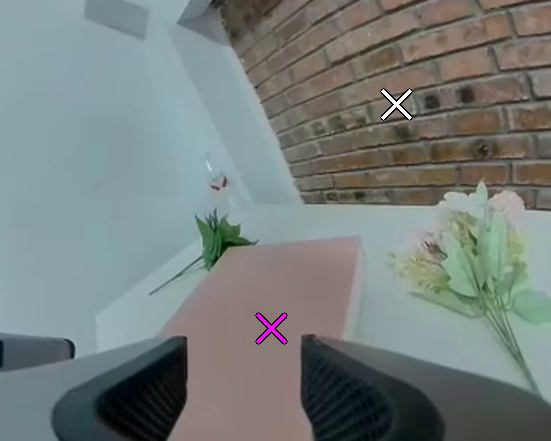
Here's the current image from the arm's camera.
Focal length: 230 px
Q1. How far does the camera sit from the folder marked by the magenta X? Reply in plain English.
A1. Roughly 9.3 in from the viewpoint.

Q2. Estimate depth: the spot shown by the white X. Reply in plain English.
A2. Roughly 20.5 in.

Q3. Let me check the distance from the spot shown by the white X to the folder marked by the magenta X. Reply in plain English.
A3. Roughly 22.4 in.

